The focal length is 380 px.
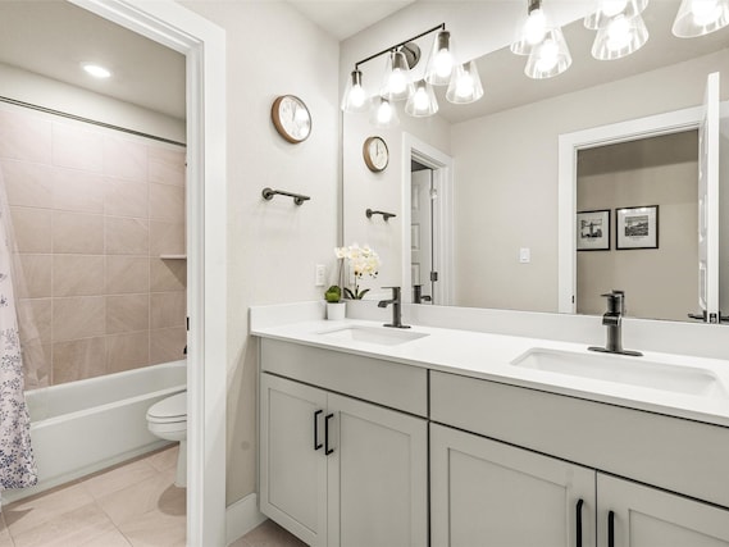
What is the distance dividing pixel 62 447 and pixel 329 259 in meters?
1.75

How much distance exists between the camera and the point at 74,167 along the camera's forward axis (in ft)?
8.43

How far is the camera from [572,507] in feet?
2.90

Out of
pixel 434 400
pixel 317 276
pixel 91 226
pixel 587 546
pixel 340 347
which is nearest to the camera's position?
pixel 587 546

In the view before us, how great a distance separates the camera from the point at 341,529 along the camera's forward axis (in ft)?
4.43

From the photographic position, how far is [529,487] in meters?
0.95

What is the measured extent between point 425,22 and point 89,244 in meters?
2.55

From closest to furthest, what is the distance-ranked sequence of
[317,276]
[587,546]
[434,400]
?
[587,546], [434,400], [317,276]

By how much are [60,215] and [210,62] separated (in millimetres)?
1745

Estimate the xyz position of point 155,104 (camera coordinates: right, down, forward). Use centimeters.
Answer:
(-158, -128, 288)

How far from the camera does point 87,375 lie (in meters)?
2.58

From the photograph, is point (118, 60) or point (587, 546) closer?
point (587, 546)

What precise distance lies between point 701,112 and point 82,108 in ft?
11.0

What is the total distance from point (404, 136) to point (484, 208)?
0.58 metres

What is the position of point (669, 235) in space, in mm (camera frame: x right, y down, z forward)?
(1008, -127, 1234)

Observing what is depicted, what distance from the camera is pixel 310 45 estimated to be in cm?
201

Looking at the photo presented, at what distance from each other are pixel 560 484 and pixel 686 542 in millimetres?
235

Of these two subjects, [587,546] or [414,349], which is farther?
[414,349]

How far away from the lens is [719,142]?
3.68ft

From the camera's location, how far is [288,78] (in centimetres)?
189

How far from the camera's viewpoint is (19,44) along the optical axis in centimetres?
210

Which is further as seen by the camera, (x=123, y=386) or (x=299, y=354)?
(x=123, y=386)

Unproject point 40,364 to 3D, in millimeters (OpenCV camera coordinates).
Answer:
(-1704, 478, 2007)
